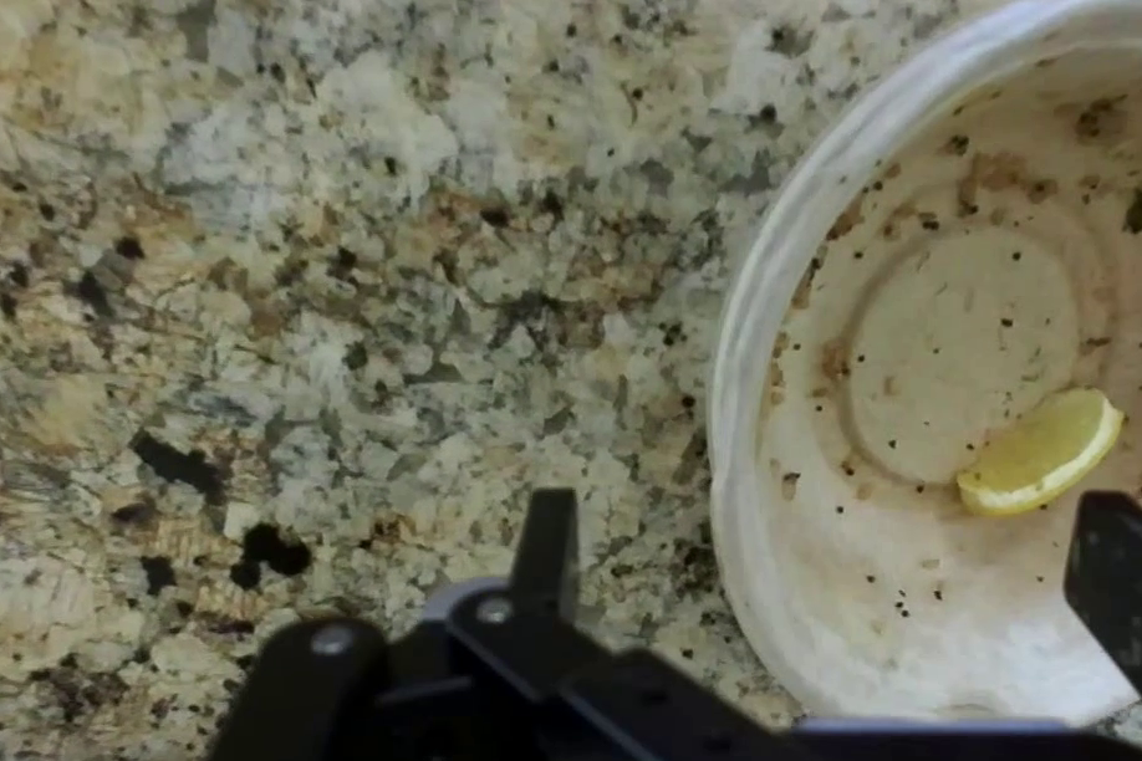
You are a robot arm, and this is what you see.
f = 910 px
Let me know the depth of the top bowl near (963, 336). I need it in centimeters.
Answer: 28.0 centimeters
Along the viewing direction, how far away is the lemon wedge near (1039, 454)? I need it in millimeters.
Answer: 289 millimeters
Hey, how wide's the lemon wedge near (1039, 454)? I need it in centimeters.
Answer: 2.7 centimeters
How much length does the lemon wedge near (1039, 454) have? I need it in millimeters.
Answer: 55 millimeters
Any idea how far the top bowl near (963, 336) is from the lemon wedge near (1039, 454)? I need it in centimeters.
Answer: 4.6 centimeters
